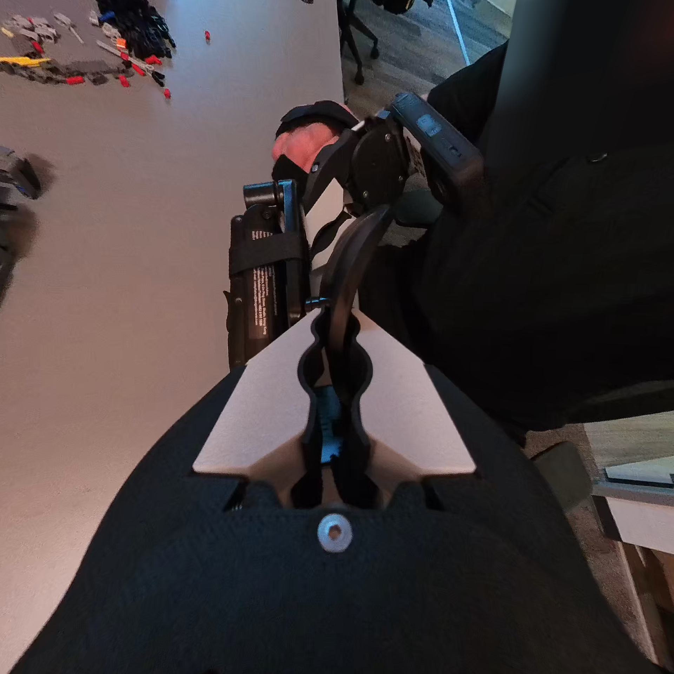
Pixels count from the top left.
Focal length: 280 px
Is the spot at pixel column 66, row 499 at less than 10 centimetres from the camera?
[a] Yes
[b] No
[b]
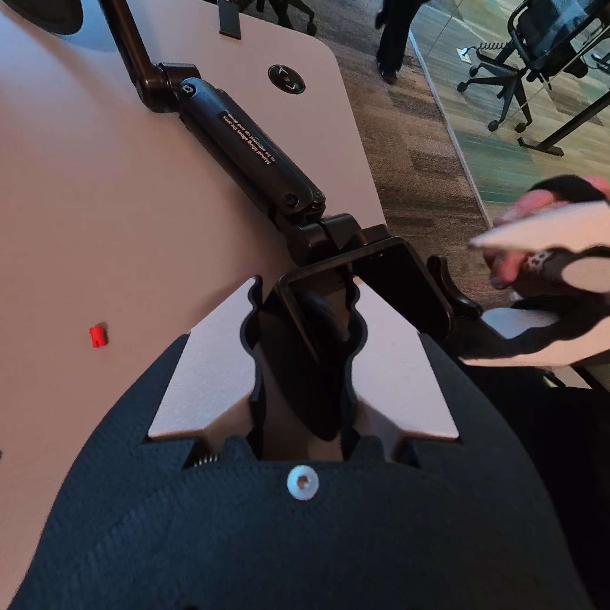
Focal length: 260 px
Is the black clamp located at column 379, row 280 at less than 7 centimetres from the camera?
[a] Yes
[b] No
[b]
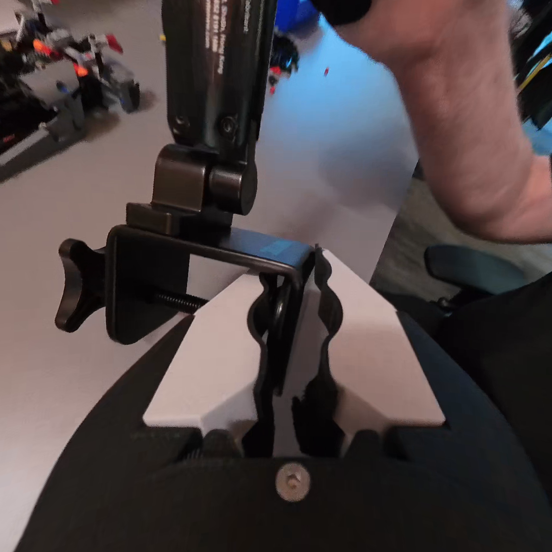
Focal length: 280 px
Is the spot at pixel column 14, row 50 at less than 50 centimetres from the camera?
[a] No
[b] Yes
[b]
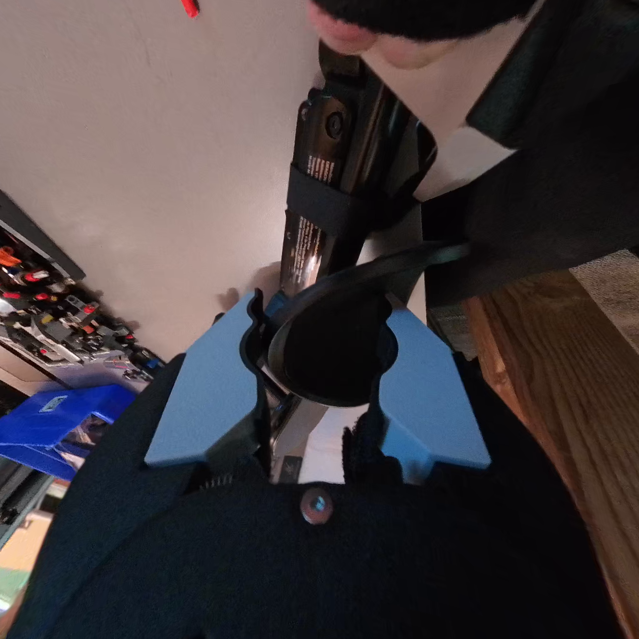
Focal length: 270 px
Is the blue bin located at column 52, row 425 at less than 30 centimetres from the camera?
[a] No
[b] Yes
[a]
